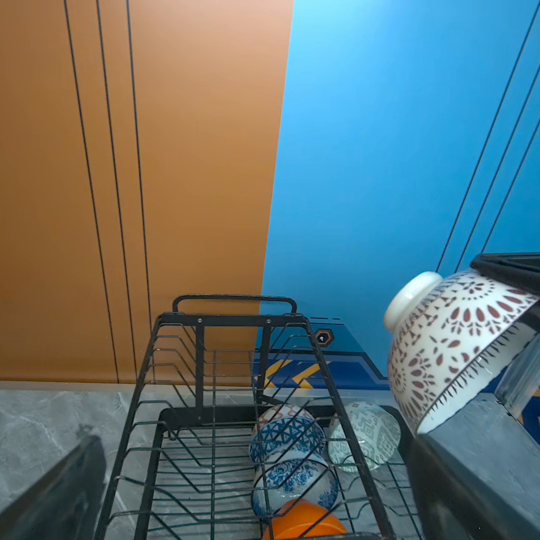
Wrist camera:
How far must the end effector travel sideways and vertically to aim directly at the plain glossy orange bowl at (303, 515)? A rough figure will do.
0.05 m to the right and 0.30 m down should do it.
Is the tool tip left of the blue floral bowl at (290, 434)?
Yes.
Quick check: fingertips to the blue floral bowl at (290, 434), along the approach axis, how far? A rough figure will do.
Roughly 0.24 m ahead of the tips.
Measured only along the gripper's pointing direction, how far away from the fingertips is the plain glossy orange bowl at (303, 515)? A rough figure will do.
0.14 m ahead.
